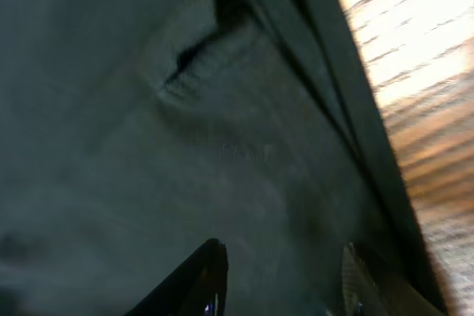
The grey-blue garment near (x=122, y=156) sideways from the fingers: how far? Answer in centimeters.

8.6 left

How far must the jaws travel forward to reach the level of the grey-blue garment near (x=122, y=156)? Answer in centimeters. Just the number.

8.9

